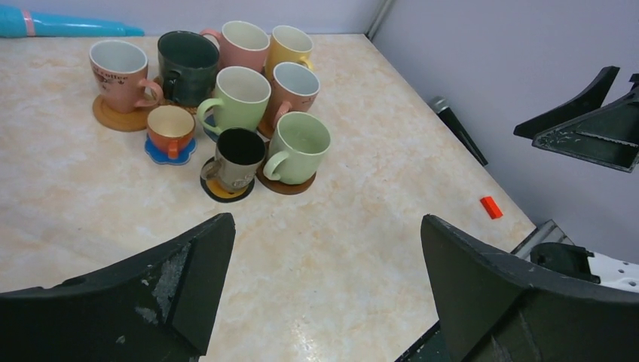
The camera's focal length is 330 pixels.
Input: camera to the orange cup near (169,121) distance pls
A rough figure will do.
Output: Approximately 46 centimetres.
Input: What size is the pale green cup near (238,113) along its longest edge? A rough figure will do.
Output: Approximately 12 centimetres.
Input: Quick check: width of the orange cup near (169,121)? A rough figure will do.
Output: Approximately 7 centimetres.
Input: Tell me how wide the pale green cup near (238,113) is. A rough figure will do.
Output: Approximately 8 centimetres.
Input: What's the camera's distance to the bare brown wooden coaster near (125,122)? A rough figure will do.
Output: Approximately 49 centimetres.
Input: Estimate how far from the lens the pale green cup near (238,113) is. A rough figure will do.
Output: Approximately 48 centimetres.
